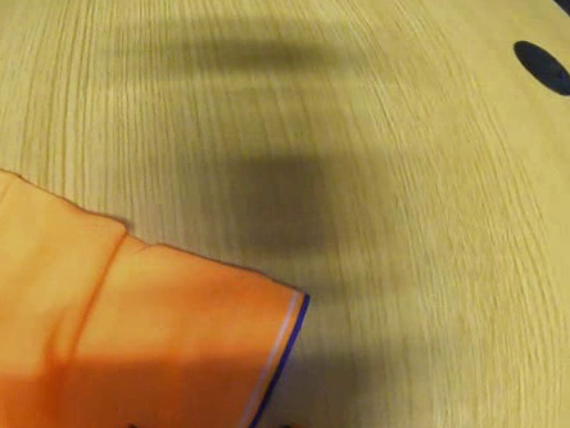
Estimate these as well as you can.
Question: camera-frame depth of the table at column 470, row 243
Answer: 0.166 meters.

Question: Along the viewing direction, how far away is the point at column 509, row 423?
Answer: 0.140 meters.

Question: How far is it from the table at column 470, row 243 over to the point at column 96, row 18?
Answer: 0.228 meters.

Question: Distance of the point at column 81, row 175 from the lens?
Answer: 0.153 meters.

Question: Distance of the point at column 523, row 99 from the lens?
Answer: 0.207 meters.

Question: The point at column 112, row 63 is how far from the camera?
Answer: 0.177 meters.

